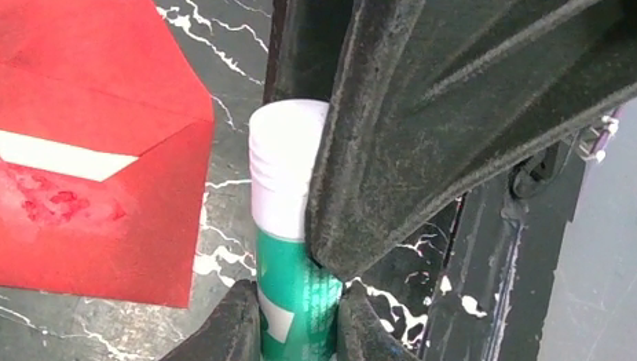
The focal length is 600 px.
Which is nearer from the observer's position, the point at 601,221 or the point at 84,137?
the point at 84,137

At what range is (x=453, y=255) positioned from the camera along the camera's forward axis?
455 millimetres

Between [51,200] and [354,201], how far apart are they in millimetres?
240

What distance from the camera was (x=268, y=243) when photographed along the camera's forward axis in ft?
0.38

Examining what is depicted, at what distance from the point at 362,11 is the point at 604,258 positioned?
1.785ft

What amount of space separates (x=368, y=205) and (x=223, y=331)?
3.5 cm

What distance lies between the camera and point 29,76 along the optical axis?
0.30 m

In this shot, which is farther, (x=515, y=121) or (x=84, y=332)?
(x=84, y=332)

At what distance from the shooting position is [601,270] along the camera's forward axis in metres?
0.55

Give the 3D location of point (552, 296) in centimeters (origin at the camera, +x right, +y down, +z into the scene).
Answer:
(20.1, 10.0, 50.8)

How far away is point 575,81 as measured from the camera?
0.11 meters

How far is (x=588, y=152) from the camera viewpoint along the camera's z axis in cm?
56.3

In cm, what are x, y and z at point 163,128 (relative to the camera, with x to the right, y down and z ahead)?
(-8.8, -2.9, 33.9)

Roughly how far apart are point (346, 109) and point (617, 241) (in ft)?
1.83

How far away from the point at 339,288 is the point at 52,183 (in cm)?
22.4

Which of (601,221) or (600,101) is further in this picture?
(601,221)

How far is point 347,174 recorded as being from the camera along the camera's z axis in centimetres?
10.2

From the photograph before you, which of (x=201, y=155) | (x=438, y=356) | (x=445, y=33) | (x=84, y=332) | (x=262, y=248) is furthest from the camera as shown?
(x=438, y=356)

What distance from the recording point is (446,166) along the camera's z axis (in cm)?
11.2

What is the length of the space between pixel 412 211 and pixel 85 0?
0.27 metres

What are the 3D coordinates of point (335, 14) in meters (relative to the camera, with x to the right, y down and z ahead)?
(0.003, -0.032, 0.119)

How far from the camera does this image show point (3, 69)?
0.977ft

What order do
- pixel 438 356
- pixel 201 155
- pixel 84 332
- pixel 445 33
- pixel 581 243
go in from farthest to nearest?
pixel 581 243, pixel 438 356, pixel 201 155, pixel 84 332, pixel 445 33
